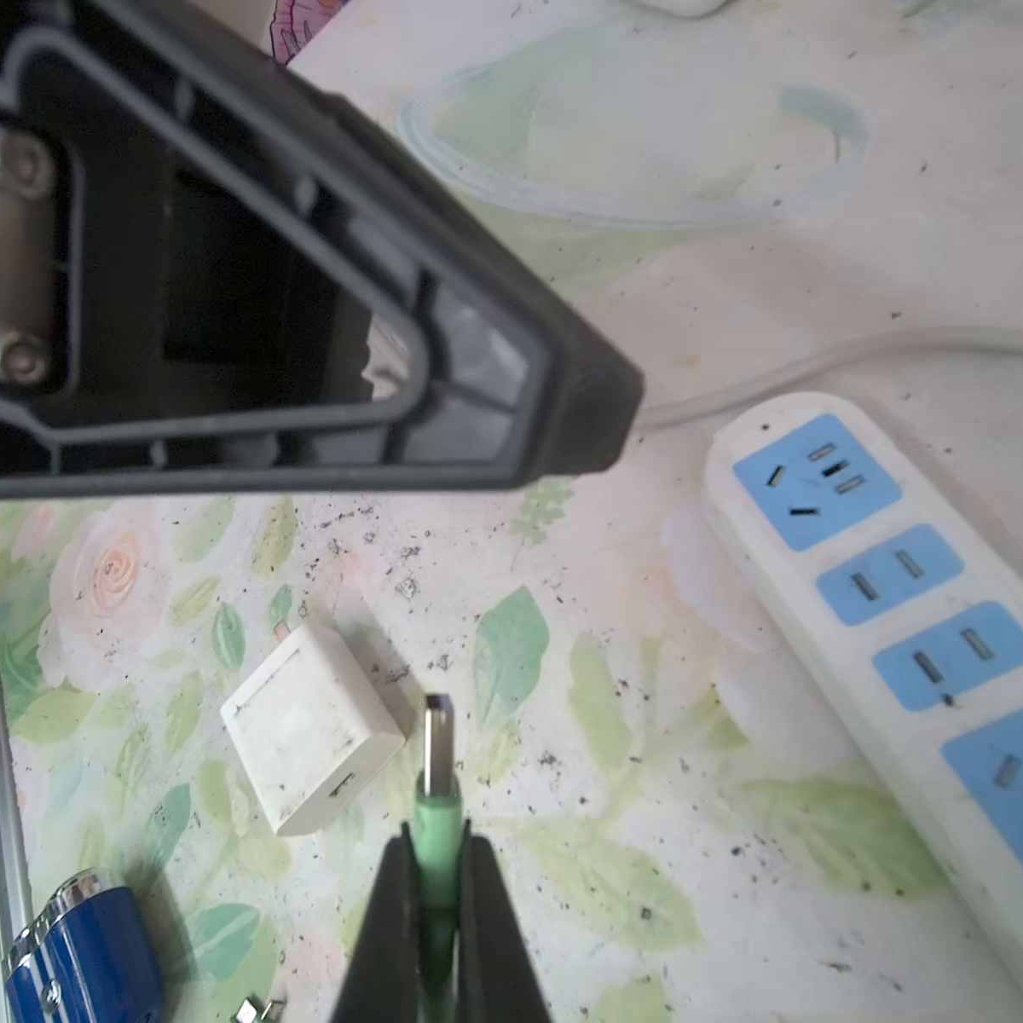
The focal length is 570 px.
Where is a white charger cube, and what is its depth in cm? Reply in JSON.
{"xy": [315, 733], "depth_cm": 21.7}
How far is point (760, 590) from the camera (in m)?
0.191
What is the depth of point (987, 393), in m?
0.196
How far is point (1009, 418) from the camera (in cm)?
19.1
